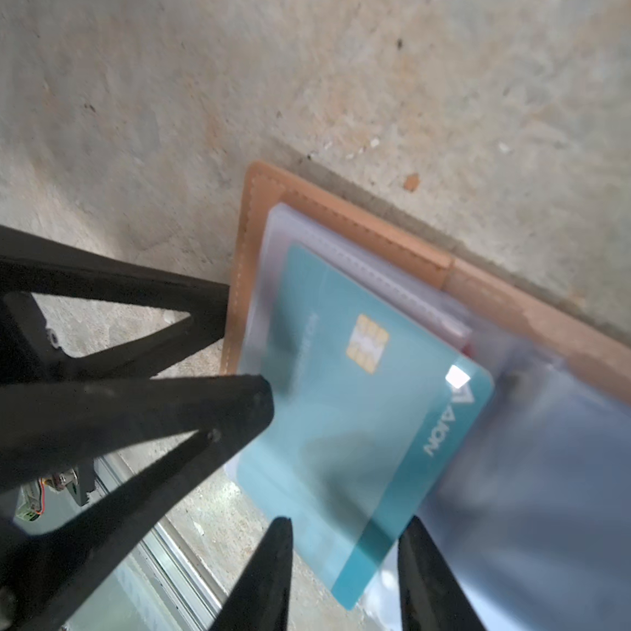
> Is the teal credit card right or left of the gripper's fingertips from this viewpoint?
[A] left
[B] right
[B] right
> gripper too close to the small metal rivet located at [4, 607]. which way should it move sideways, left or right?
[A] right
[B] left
[A] right
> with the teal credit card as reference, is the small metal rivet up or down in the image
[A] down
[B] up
[A] down
